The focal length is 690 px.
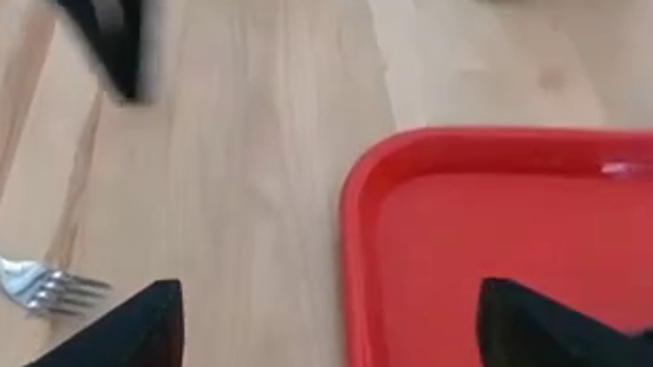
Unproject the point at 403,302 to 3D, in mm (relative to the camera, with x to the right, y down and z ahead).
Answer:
(36, 57, 336)

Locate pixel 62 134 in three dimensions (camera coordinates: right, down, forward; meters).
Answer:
(-0.157, -0.029, 0.392)

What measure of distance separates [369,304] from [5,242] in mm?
188

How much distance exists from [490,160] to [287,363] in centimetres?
16.6

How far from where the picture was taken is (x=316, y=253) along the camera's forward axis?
1.155 ft

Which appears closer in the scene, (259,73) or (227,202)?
(227,202)

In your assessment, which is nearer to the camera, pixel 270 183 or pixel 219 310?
pixel 219 310

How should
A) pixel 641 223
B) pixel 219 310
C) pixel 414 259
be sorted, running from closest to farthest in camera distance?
pixel 219 310, pixel 414 259, pixel 641 223

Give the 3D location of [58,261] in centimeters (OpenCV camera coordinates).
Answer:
(-13.6, 4.0, 33.5)

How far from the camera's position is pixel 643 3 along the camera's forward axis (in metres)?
0.521

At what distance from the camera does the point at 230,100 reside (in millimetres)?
421

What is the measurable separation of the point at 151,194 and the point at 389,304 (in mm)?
140

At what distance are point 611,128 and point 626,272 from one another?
10.8 centimetres

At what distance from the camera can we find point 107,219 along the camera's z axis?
0.355m

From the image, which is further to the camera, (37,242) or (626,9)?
(626,9)

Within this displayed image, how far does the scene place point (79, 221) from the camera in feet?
1.155

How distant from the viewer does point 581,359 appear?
0.079 meters

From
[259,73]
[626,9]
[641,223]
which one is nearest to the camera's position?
[641,223]

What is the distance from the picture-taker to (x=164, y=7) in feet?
1.575

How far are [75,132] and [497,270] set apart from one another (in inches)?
9.79

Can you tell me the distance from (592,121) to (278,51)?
20.0 cm

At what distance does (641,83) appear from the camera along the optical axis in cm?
46.1

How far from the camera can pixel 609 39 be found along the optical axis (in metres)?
0.490
